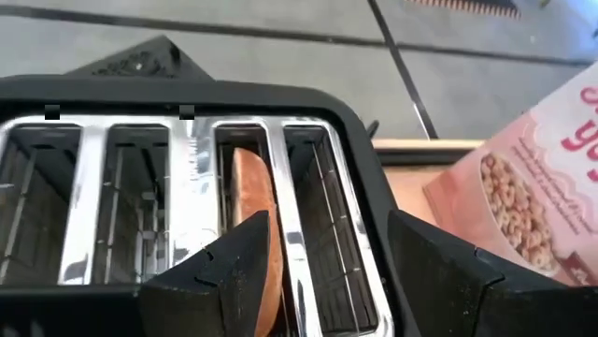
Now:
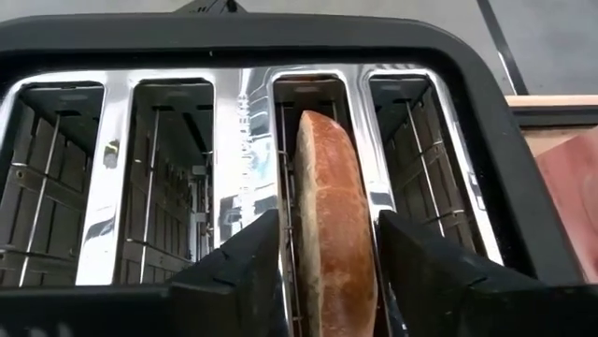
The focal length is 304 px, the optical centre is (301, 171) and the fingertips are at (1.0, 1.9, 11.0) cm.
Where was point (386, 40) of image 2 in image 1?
[295, 101]
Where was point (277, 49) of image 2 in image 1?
[218, 105]
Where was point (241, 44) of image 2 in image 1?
[191, 100]
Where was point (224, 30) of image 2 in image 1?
[179, 90]
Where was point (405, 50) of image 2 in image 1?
[308, 108]
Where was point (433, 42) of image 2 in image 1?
[326, 104]
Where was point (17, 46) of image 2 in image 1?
[14, 95]
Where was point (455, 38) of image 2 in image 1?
[341, 102]
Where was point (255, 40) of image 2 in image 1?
[201, 98]
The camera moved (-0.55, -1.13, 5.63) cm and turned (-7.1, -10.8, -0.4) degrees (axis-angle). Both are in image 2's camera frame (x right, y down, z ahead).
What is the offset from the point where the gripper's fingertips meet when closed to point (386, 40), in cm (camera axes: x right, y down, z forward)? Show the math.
Same point in image 1: (295, 101)
Lens distortion: small
Corrected for the turn = (295, 101) rotated by (7.1, 10.8, 0.4) degrees = (354, 59)
Parallax in x = 354 - 386 = -32 px
Pixels from centre = 354 - 301 = 53 px
Depth = (focal length * move right - pixels from centre * move ahead) / parallax = (304 * (-0.55) - 53 * 5.63) / (-32) = (-167.2 - 298.39) / (-32) = -465.59 / (-32) = 14.5 cm
Right of the camera = (x - centre x) * depth / focal length = (386 - 301) * 14.5 / 304 = 4.1 cm
Down from the camera = (y - centre y) * depth / focal length = (40 - 171) * 14.5 / 304 = -6.2 cm
From the fingertips = (right, down, depth) - fingertips = (4.1, -6.2, 14.5) - (1.0, 1.9, 11.0) = (3.1, -8.1, 3.5) cm
Would closing now pinch that exact spot? no
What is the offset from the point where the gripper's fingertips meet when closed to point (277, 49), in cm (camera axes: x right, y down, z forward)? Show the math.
Same point in image 1: (218, 105)
Lens distortion: small
Corrected for the turn = (218, 105) rotated by (7.1, 10.8, 0.4) degrees = (276, 67)
Parallax in y = 67 - 49 = 18 px
Pixels from centre = 67 - 171 = -104 px
Depth = (focal length * move down - pixels from centre * move ahead) / parallax = (304 * (-1.13) - (-104) * 5.63) / 18 = (-343.52 - (-585.52)) / 18 = 242 / 18 = 13.4 cm
Right of the camera = (x - centre x) * depth / focal length = (277 - 301) * 13.4 / 304 = -1.1 cm
Down from the camera = (y - centre y) * depth / focal length = (49 - 171) * 13.4 / 304 = -5.4 cm
From the fingertips = (right, down, depth) - fingertips = (-1.1, -5.4, 13.4) - (1.0, 1.9, 11.0) = (-2.1, -7.3, 2.4) cm
Would closing now pinch that exact spot? no
